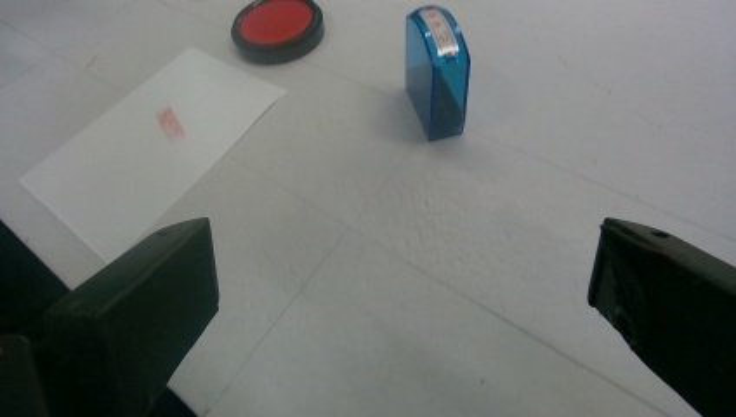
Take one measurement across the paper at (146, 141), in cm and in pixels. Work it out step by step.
Physical size ≈ 14.7 cm
Endpoints: (66, 222), (224, 64)
Size in the image = √((224 − 66)² + (222 − 64)²) = 223 px
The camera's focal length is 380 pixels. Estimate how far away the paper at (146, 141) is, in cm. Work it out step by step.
Distance from the camera = focal length × physical size / size in the image = 380 × 14.7 / 223 = 25.0 cm
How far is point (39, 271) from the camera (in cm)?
21.1
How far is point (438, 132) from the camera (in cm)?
21.8
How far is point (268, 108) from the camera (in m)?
0.251
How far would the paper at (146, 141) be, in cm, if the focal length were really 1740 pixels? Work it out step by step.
Distance from the camera = focal length × physical size / size in the image = 1740 × 14.7 / 223 = 114.7 cm
